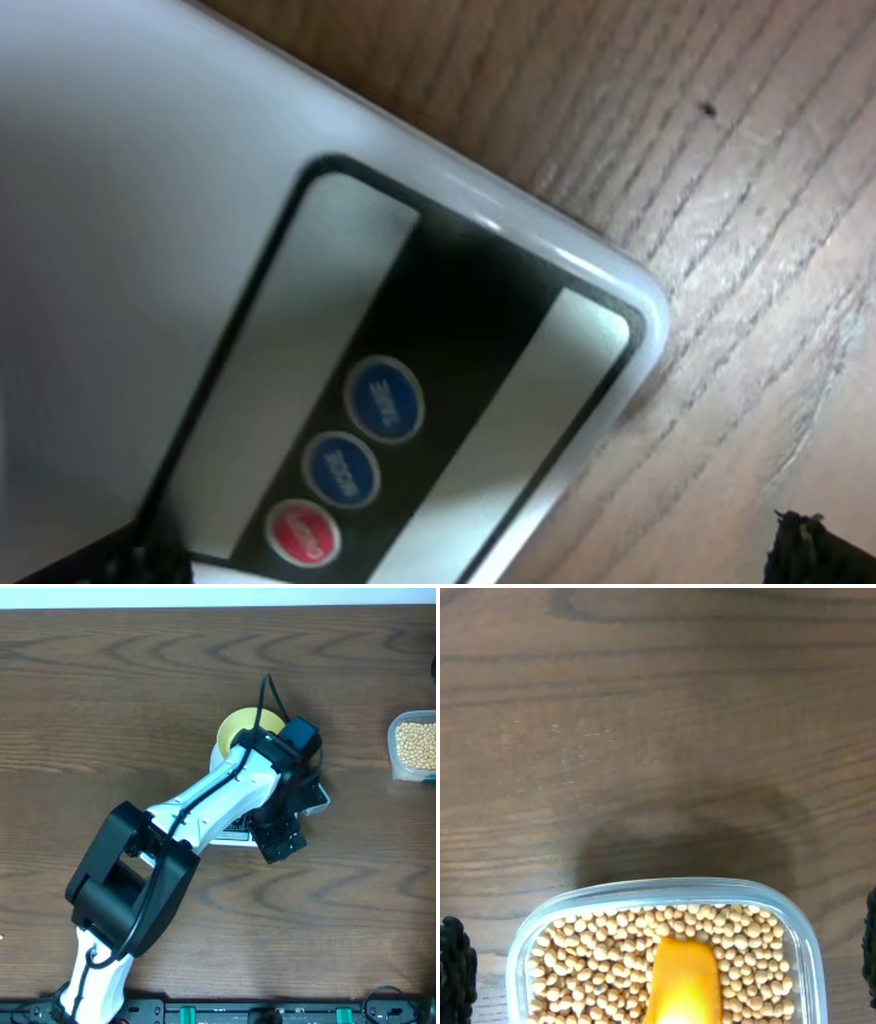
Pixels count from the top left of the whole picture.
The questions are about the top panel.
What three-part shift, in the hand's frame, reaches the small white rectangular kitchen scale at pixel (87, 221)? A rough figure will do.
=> That's 5 cm left, 5 cm up and 0 cm forward.
